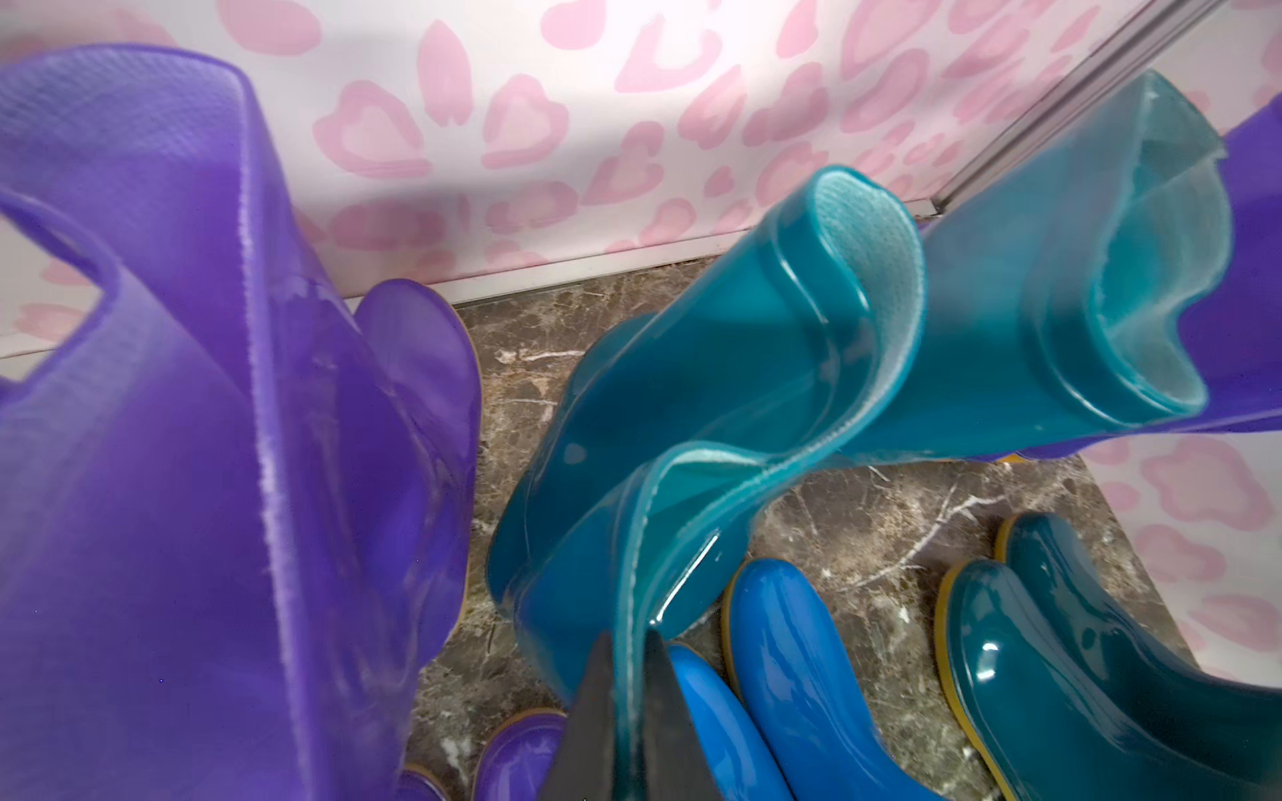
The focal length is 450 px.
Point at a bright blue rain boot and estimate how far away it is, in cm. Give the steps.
Location: (790, 669)
Edge pixels: (761, 731), (854, 675)
Size in the image = √((854 - 761)² + (731 - 675)²) = 109 px
Real size ≈ 7.0 cm
Depth = focal length · real size / size in the image = 450 · 7.0 / 109 = 28.9 cm
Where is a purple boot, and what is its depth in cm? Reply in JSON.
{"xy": [518, 755], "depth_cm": 25.6}
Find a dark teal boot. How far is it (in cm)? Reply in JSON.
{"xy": [1115, 649], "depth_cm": 34.4}
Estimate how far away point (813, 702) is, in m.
0.28
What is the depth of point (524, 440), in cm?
35.1
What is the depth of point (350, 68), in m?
0.23
